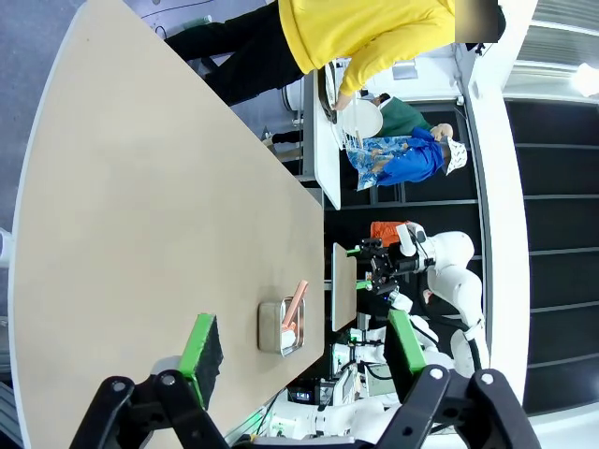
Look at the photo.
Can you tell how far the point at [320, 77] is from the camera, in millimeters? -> Looks like 1579 mm.
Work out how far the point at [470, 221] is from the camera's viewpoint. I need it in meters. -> The depth is 3.317 m.
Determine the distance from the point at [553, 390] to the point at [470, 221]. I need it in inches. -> That's roughly 83.7 in.
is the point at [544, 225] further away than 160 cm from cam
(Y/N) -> Y
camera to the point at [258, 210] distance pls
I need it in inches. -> It's roughly 28.6 in from the lens.
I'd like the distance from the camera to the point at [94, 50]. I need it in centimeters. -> 28.1 cm from the camera.
